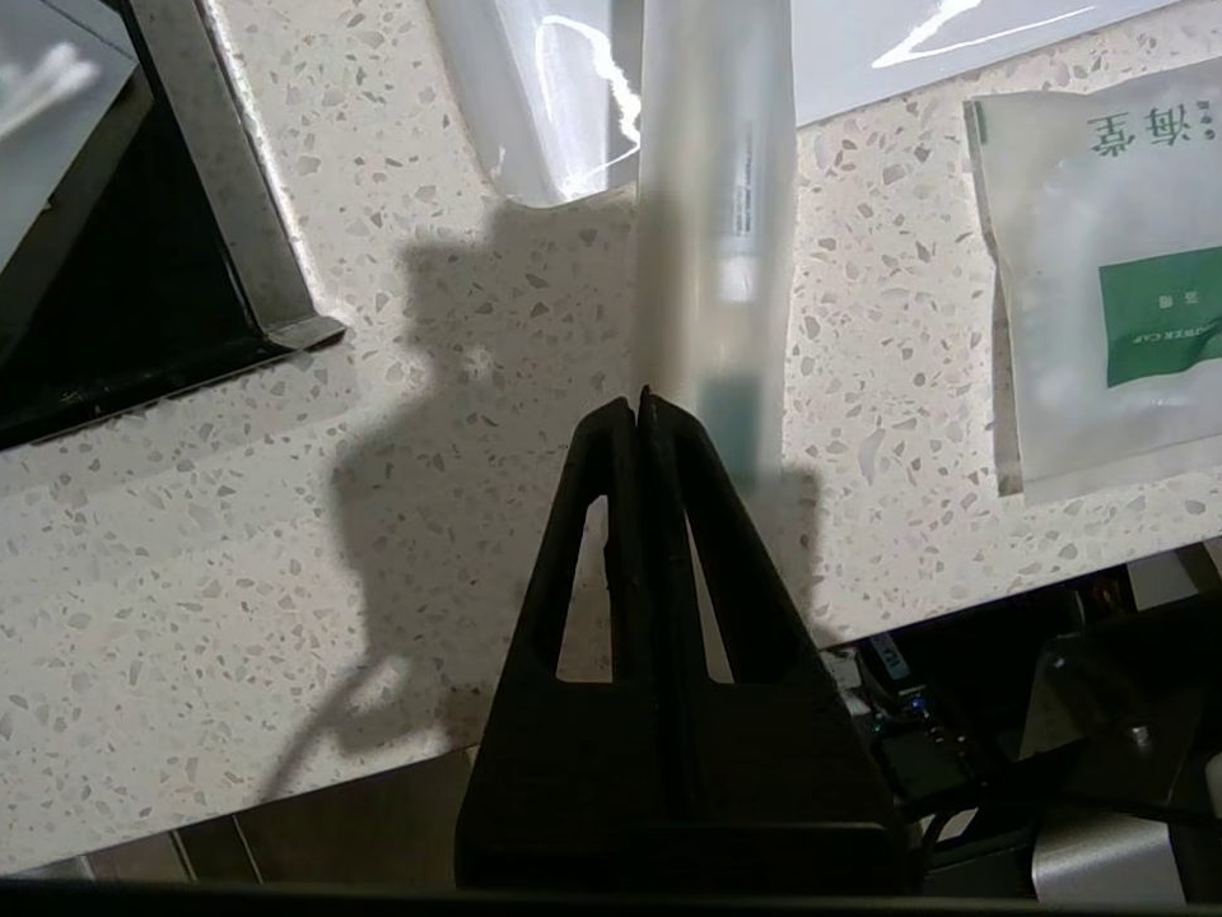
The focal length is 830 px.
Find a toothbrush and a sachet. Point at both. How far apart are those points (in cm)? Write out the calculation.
Toothbrush: pixel (717, 217), depth ≈ 18.7 cm
Sachet: pixel (1139, 273), depth ≈ 17.9 cm
Gap in the image plane ≈ 9.2 cm
Depth gap = 18.7 - 17.9 = 0.8 cm
Straight-line distance = √(gap in the image plane² + depth gap²) = √(9.2² + 0.8²) = 9.2 cm
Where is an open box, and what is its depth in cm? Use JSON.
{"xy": [251, 242], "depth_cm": 17.6}
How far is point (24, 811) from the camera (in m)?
0.234
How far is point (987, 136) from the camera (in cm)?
18.9
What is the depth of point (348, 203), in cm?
20.1
